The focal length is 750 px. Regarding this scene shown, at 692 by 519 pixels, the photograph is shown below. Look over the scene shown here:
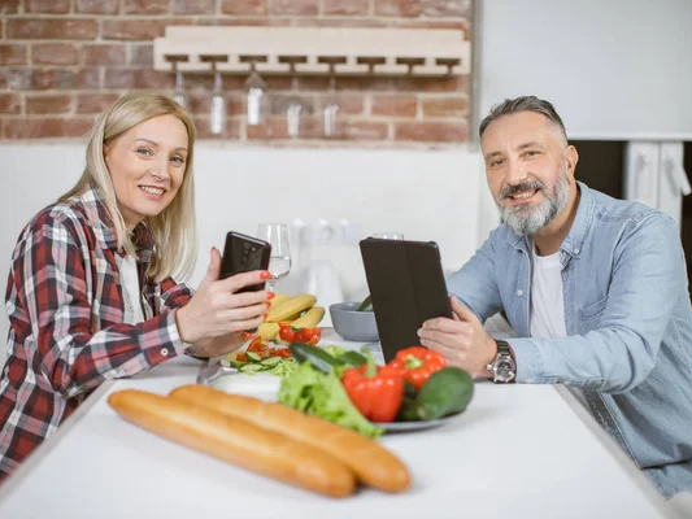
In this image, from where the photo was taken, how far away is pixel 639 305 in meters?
1.42

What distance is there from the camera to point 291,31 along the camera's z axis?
2926 mm

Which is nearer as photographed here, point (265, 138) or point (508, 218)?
point (508, 218)

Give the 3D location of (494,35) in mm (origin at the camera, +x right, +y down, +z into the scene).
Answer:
(600, -907, 3054)

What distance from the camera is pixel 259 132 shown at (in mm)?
3039

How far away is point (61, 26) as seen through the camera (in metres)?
2.99

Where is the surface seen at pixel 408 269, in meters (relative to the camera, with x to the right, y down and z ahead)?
(0.10, 0.02, 1.27)

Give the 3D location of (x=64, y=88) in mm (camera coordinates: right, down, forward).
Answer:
(-1124, -681, 3011)

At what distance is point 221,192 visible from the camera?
116 inches

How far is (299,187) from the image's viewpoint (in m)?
2.96

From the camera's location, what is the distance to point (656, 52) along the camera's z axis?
3059mm

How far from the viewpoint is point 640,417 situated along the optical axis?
5.10 ft

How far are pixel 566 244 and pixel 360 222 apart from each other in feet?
4.50

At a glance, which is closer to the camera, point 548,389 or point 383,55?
point 548,389

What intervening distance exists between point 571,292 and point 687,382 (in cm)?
30

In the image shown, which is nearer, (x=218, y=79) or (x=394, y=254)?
(x=394, y=254)

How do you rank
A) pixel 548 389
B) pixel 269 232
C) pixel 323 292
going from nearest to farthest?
1. pixel 548 389
2. pixel 269 232
3. pixel 323 292

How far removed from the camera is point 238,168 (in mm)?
2944

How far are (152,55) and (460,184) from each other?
1.33m

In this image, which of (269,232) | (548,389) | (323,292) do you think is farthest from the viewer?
(323,292)

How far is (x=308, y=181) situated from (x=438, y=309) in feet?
5.77

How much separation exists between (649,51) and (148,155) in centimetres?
225

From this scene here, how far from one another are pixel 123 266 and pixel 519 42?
6.61 ft
